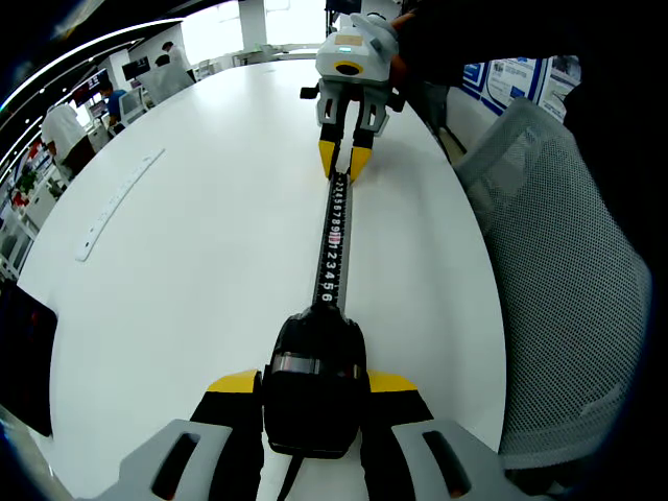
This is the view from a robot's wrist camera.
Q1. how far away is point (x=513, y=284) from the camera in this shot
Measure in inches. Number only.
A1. 7.9

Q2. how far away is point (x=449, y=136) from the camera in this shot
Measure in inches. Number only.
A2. 67.8

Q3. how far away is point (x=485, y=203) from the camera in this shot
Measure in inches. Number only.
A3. 10.5

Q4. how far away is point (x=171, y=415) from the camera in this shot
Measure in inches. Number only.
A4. 5.0

